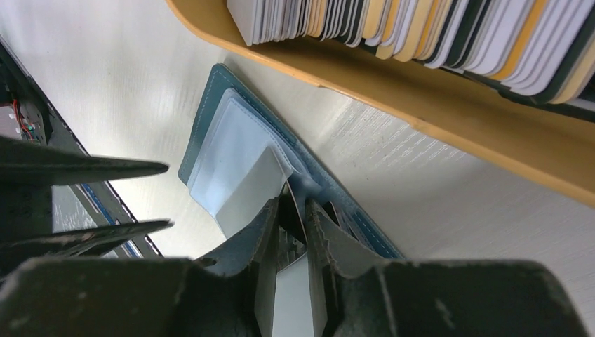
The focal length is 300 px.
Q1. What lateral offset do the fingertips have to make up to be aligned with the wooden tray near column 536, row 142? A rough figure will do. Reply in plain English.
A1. Probably 5 cm to the right.

